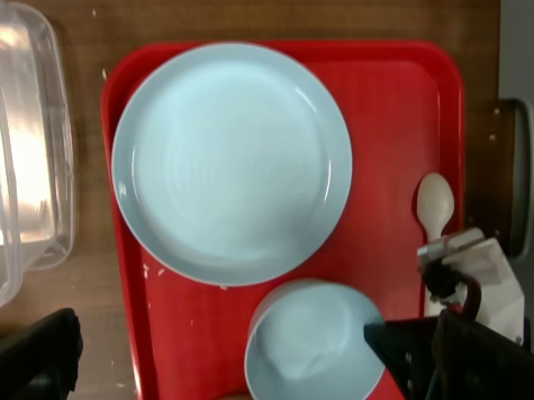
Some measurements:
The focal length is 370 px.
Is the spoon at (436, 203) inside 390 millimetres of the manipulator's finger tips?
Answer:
yes
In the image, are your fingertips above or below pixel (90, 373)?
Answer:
above
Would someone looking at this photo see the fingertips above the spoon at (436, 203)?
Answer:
no
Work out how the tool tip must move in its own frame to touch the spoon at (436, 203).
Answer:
right by 162 millimetres, down by 78 millimetres, forward by 227 millimetres
